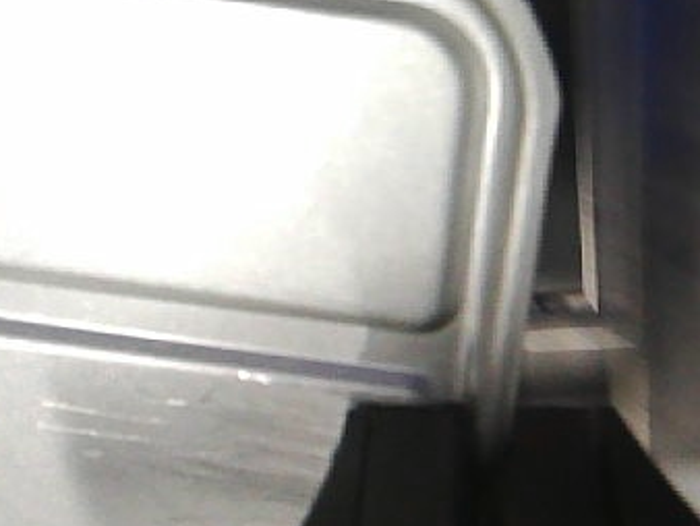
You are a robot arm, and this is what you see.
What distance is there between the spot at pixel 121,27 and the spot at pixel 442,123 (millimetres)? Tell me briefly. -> Between the spot at pixel 121,27 and the spot at pixel 442,123, the distance is 40 mm.
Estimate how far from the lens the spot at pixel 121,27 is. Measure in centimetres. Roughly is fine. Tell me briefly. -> The z-distance from the camera to the spot at pixel 121,27 is 12 cm.
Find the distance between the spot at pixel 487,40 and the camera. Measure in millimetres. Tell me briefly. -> Measured from the camera, the spot at pixel 487,40 is 116 mm away.
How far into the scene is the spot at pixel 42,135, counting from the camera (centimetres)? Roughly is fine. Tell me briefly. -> The distance between the lens and the spot at pixel 42,135 is 13 cm.
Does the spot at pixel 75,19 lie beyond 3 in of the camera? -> yes
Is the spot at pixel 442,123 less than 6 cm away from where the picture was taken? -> no
